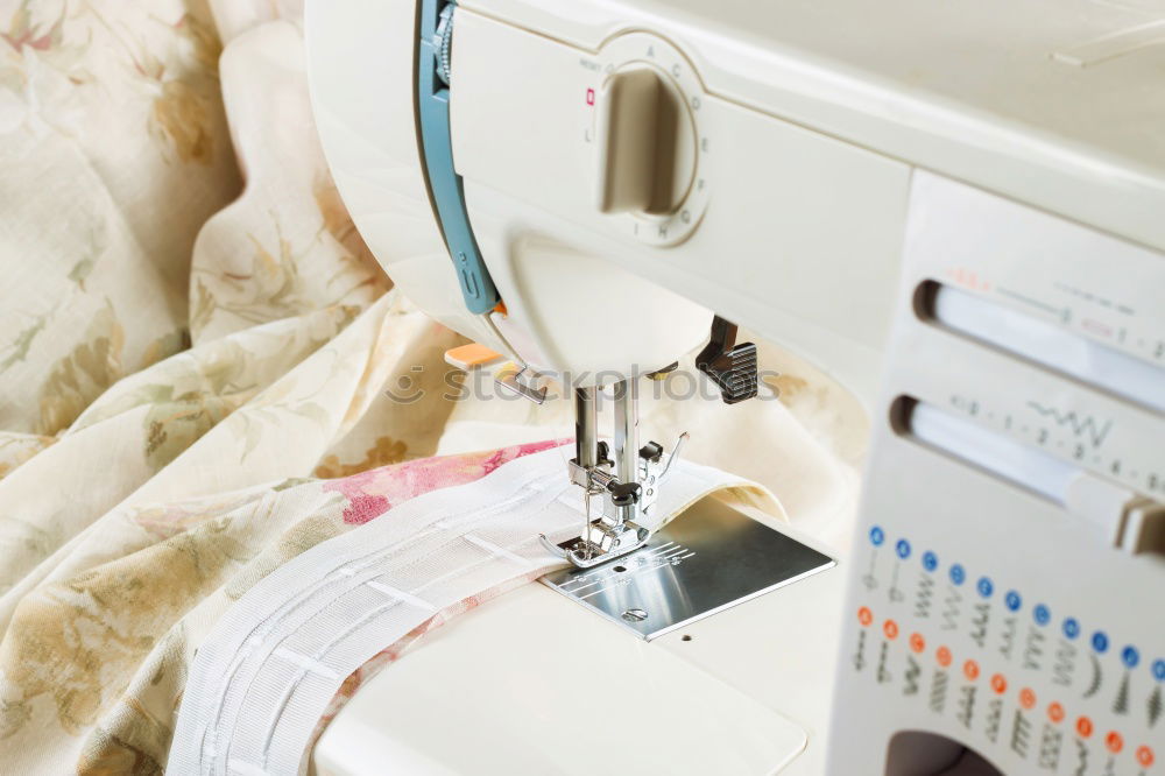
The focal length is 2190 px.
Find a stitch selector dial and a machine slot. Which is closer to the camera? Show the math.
Stitch selector dial: at (648, 140), depth ≈ 47.3 cm
Machine slot: at (986, 450), depth ≈ 42.5 cm
Comparison: 42.5 < 47.3
Closer to the camera: machine slot
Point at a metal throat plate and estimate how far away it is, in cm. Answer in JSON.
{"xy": [691, 571], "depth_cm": 60.1}
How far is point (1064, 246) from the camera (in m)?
0.408
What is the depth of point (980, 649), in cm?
43.3
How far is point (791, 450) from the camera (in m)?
0.762
